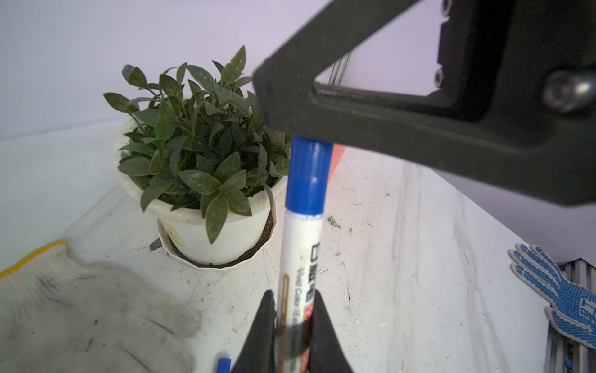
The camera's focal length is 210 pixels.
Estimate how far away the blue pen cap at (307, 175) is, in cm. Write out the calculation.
Physical span ≈ 1.1 cm
Edge pixels: (289, 173), (327, 179)
Span in pixels = √((327 − 289)² + (179 − 173)²) = 38 px
Distance from the camera = focal length × physical span ÷ span in pixels = 210 × 1.1 ÷ 38 = 6.1 cm
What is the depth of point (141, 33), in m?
0.339
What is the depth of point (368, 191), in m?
0.429
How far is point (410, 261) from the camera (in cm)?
34.8
